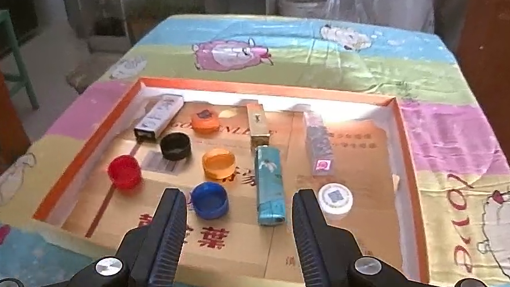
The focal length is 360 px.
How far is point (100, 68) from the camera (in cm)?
133.2
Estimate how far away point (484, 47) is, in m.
0.79
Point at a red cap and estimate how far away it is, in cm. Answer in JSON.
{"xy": [125, 175], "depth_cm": 30.2}
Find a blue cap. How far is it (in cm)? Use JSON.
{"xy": [208, 199], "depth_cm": 28.3}
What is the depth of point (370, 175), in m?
0.31
